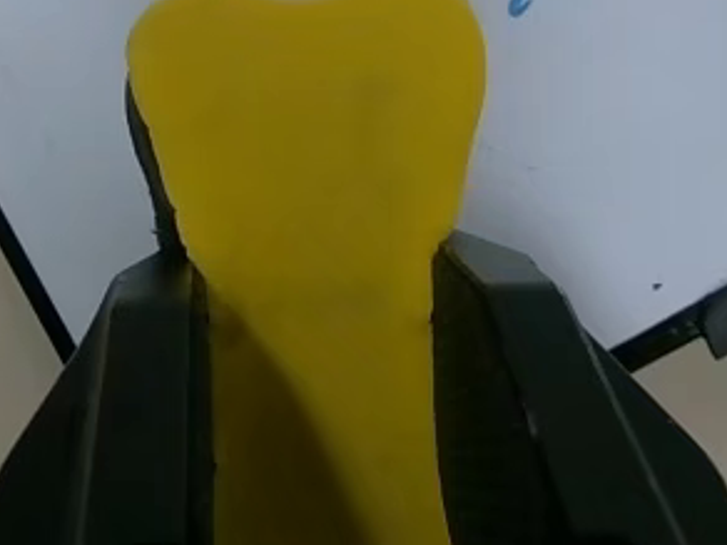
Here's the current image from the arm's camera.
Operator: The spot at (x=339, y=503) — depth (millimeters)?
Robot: about 95 mm
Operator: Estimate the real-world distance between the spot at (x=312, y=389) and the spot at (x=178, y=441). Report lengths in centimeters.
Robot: about 2.8 cm
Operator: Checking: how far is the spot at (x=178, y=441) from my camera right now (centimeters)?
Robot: about 6.7 cm
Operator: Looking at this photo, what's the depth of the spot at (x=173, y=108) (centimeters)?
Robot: about 9.1 cm
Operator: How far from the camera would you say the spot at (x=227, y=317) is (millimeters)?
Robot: about 93 mm
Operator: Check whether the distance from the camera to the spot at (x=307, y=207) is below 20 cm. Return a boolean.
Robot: true
